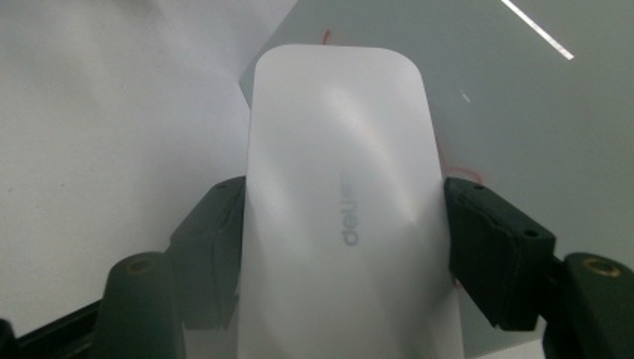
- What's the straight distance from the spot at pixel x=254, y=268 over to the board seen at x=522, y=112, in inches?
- ~4.6 in
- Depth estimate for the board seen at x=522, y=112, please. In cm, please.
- ~12.7 cm
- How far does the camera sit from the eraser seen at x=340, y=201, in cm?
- ~8.4 cm
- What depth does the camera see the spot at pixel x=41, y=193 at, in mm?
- ~154 mm
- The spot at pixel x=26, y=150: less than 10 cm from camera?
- No
